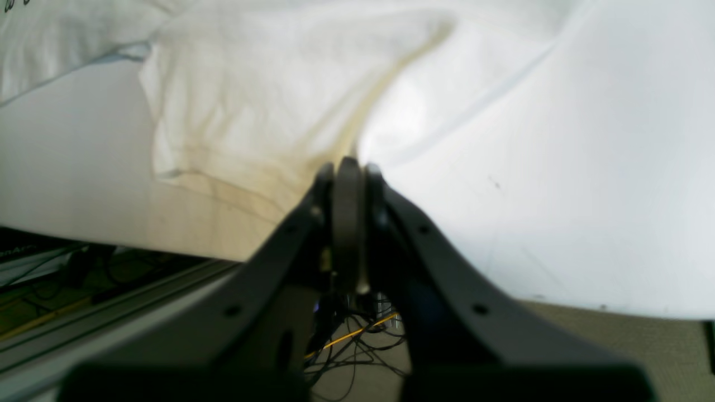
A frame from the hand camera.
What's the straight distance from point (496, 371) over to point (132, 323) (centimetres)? 25
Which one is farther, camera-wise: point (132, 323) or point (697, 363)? point (697, 363)
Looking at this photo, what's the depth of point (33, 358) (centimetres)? 18
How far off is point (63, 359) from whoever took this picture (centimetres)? 18
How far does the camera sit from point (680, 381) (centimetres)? 69
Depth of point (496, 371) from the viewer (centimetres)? 4
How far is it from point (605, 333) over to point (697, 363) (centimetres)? 19
